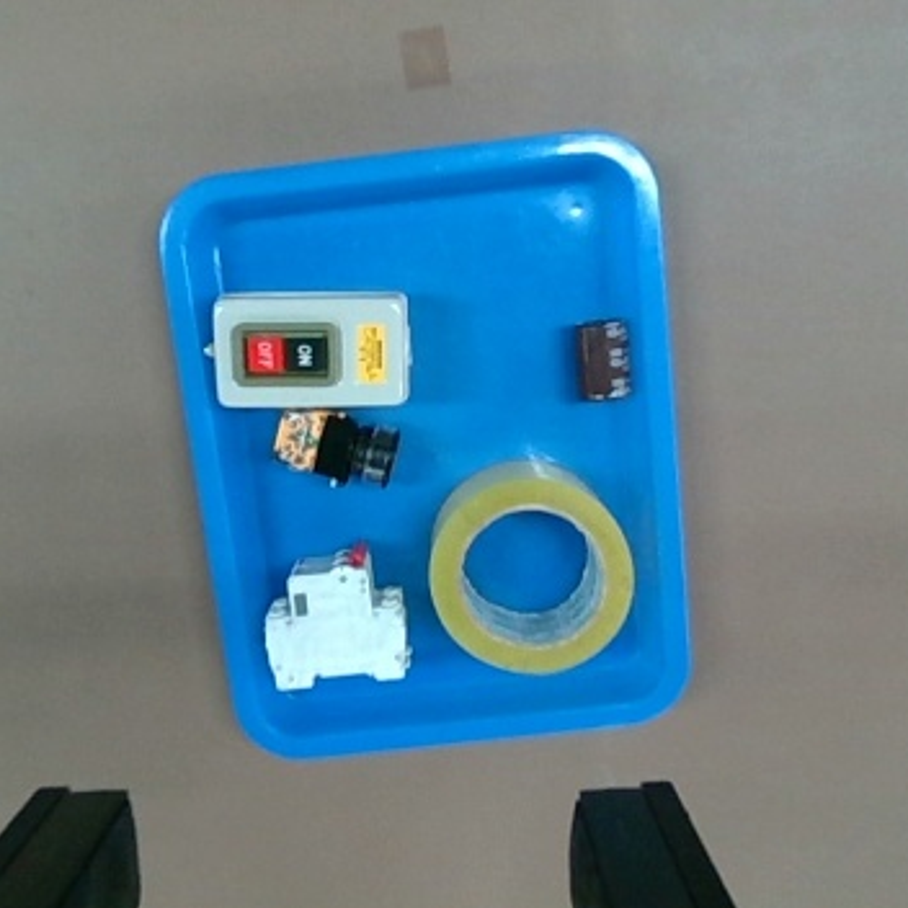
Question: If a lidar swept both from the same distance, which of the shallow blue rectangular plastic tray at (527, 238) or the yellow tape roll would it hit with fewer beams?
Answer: the yellow tape roll

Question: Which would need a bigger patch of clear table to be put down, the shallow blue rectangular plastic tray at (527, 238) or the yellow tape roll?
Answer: the shallow blue rectangular plastic tray

